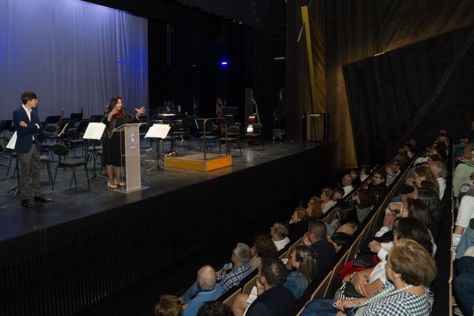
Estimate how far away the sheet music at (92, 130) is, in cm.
583.6
